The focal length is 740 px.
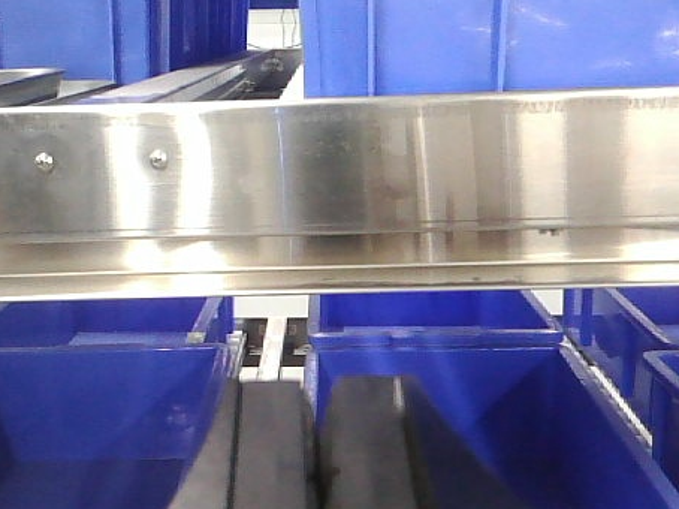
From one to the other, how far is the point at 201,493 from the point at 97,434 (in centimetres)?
92.8

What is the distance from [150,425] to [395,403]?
0.902m

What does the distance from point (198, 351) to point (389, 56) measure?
63.9 cm

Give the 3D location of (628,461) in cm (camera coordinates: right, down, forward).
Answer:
(29.4, 21.0, 77.8)

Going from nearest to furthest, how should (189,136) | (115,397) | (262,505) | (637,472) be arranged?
(262,505), (189,136), (637,472), (115,397)

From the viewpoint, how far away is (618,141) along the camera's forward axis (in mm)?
341

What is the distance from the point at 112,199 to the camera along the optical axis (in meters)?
0.358

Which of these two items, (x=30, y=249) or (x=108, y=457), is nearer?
(x=30, y=249)

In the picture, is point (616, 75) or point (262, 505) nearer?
point (262, 505)

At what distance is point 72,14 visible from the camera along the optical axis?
0.576m

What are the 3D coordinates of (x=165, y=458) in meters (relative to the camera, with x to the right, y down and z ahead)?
(-0.225, 0.263, 0.954)

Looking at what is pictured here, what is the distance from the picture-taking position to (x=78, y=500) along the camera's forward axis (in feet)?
2.993

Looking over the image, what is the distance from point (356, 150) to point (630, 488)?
0.592 m

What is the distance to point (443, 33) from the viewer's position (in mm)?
370

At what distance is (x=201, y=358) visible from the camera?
938 mm

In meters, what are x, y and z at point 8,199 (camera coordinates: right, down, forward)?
(-0.163, -0.027, 0.356)

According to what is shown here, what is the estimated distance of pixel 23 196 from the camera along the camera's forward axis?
356 mm

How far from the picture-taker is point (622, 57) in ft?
1.227

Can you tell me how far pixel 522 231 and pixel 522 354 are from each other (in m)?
0.598

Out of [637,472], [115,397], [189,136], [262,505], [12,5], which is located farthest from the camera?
[115,397]

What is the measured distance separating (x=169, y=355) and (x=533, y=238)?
66.7cm

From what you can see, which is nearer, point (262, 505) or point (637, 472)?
point (262, 505)

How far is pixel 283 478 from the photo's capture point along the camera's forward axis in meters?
0.090
